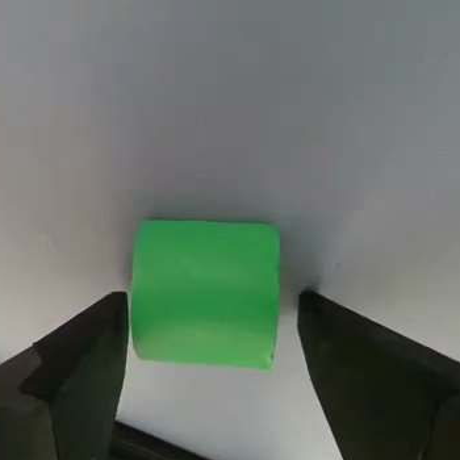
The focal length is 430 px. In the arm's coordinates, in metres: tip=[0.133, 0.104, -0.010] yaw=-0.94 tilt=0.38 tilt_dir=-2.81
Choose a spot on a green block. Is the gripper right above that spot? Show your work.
Green block: at (205, 292)
Going straight down, the gripper lands at: (217, 314)
Offset right in the image ≈ -0.003 m
Offset up in the image ≈ 0.020 m
Image right, in the arm's axes = (cos(yaw), sin(yaw)) = (cos(-0.94), sin(-0.94)) = (0.590, -0.808)
Image up, in the arm's axes = (-sin(yaw), cos(yaw)) = (0.808, 0.590)
Move = offset right × image right + offset up × image up = -0.003 × (0.590, -0.808) + 0.020 × (0.808, 0.590) = (0.014, 0.014) m
New position = tip + move = (0.133, 0.104) + (0.014, 0.014) = (0.147, 0.118) m
Distance to move = √(0.014² + 0.014²) = 0.01980 m
Lined up (within 0.02 m)? 0.01980 < 0.02, so yes
